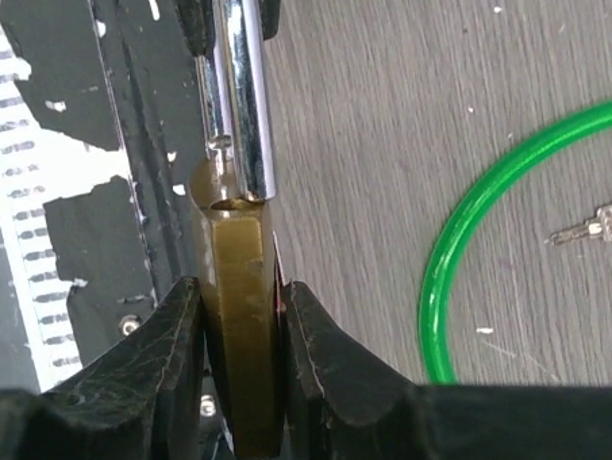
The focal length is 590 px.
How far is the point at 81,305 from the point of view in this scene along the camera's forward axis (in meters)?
0.281

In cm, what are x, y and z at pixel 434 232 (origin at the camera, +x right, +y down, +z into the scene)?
(6.3, 0.1, 29.7)

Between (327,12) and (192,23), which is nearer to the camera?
(192,23)

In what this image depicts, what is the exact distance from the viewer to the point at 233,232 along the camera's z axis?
0.346 ft

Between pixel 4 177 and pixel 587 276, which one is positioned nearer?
pixel 4 177

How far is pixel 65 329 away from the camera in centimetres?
28.3

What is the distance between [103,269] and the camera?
11.04 inches

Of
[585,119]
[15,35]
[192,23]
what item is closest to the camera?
[192,23]

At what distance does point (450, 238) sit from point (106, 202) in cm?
16.8

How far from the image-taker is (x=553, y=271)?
30.5 centimetres

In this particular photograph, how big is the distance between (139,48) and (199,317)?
198 mm

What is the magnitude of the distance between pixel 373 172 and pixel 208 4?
18.7 centimetres

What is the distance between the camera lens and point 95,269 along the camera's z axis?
0.280 meters

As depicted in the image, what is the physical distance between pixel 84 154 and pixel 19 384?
12.1 cm

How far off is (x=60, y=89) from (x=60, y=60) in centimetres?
1.4

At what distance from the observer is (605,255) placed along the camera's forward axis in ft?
1.004

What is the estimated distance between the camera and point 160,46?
10.76 inches

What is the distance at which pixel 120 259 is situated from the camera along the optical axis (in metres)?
0.281

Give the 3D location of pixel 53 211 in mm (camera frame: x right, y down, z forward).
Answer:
(-124, -9, 275)

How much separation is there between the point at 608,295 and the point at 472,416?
0.309m

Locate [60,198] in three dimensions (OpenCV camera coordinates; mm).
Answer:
(-120, -15, 275)

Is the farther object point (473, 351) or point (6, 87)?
point (473, 351)

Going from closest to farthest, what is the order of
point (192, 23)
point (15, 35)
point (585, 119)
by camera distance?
1. point (192, 23)
2. point (15, 35)
3. point (585, 119)
